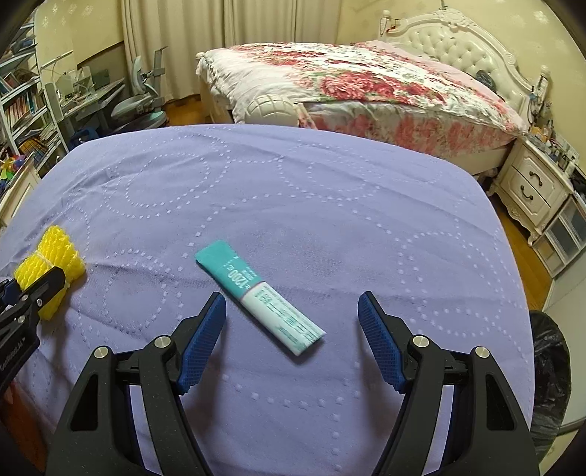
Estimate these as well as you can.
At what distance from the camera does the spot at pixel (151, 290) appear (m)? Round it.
It's 0.13 m away.

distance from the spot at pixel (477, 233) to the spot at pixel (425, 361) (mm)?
It's about 169 mm.

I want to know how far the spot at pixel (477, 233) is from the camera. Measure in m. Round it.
0.16 m.

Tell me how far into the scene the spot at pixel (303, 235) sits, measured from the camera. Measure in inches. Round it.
Roughly 6 in.

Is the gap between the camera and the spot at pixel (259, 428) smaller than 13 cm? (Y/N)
Y

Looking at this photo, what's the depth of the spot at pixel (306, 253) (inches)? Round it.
The camera is 6 in from the spot at pixel (306, 253).

